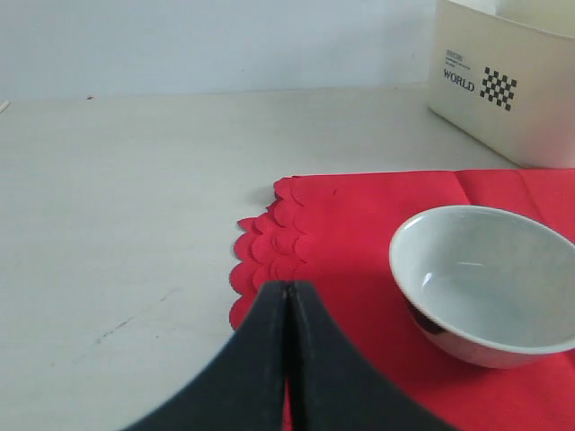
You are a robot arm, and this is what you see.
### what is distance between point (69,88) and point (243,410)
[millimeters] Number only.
681

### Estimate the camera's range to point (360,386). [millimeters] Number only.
70

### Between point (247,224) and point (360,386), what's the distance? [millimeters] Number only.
345

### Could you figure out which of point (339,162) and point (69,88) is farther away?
point (69,88)

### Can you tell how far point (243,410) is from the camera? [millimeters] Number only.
62

